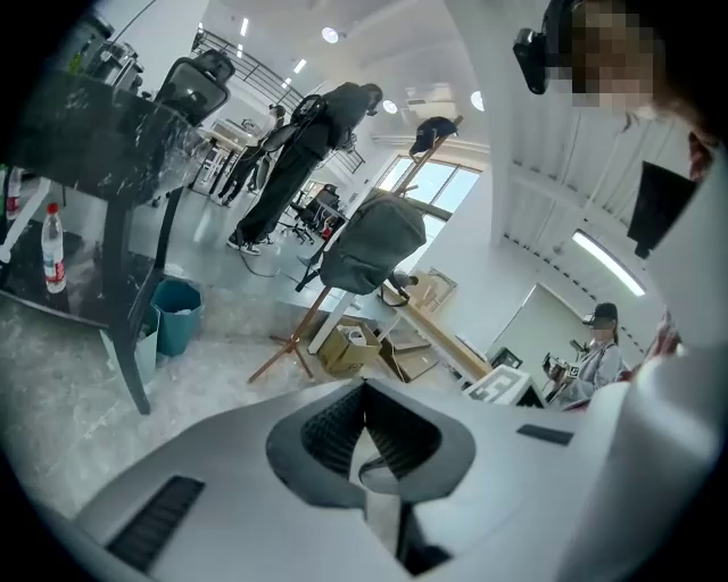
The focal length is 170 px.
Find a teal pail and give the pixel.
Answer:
(176,314)

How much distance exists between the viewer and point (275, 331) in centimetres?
110.5

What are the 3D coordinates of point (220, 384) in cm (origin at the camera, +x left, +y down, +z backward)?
(67.4, 42.5, -61.5)

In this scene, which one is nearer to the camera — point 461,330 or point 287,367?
point 287,367

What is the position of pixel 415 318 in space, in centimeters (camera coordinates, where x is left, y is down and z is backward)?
(-26.1, 12.0, -83.0)

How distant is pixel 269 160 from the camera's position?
1869mm

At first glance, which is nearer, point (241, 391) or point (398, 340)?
point (241, 391)

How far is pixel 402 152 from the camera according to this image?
5148 mm

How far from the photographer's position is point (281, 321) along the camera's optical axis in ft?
3.575

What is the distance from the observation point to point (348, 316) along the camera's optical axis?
1.545m

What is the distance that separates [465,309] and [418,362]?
6.074ft

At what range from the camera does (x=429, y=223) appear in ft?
14.468

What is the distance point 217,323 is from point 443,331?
3.952 feet

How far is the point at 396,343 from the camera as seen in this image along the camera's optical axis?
199.1 centimetres

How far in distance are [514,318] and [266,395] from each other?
400.0 centimetres

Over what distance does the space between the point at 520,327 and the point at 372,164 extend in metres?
6.930

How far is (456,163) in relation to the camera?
4.113 metres

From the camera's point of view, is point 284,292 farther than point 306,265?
No
